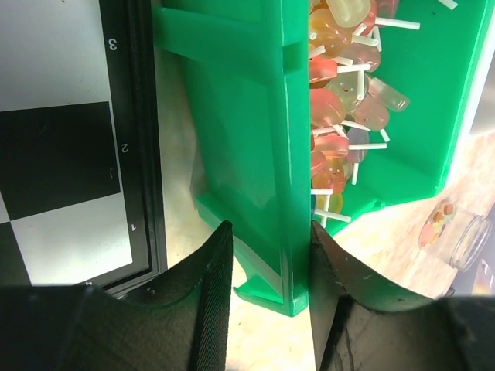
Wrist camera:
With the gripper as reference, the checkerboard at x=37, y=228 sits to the left.
